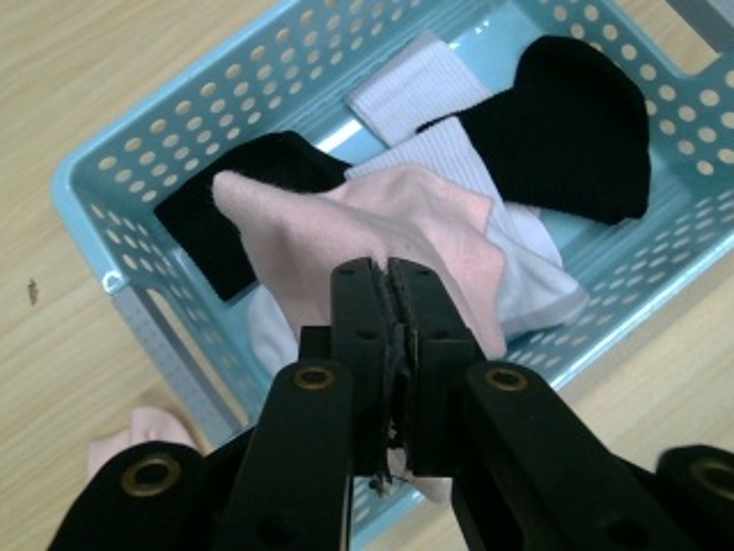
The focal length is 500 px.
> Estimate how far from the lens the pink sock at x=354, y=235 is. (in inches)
approx. 5.6 in
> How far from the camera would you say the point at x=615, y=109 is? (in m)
approx. 0.294 m
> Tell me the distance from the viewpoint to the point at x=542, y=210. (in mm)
approx. 299 mm
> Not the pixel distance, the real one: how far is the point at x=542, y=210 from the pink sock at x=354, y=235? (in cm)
approx. 19.2 cm
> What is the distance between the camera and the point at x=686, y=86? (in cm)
approx. 26.5 cm
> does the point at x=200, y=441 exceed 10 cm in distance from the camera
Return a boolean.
true
